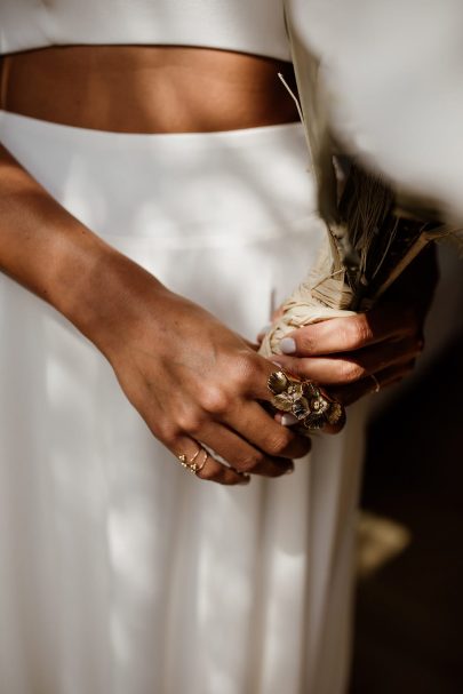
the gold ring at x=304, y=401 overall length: 4.8 centimeters
